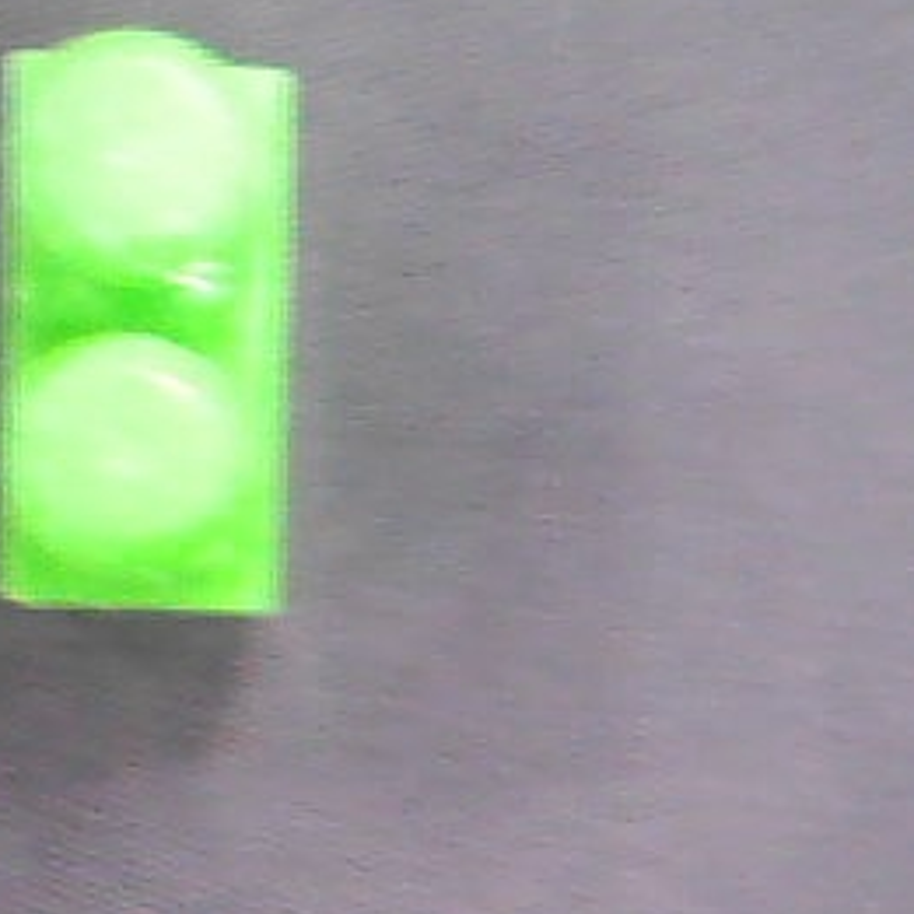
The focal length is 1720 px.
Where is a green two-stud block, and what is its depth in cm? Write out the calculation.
Location: (145, 323)
Edges: (137, 609), (152, 31)
Apparent span = √((152 − 137)² + (609 − 31)²) = 578 px
True span ≈ 6.4 cm
Depth = focal length × true span ÷ apparent span = 1720 × 6.4 ÷ 578 = 19.0 cm
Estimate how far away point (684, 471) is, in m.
0.225
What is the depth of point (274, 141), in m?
0.196
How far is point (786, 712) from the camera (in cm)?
22.6
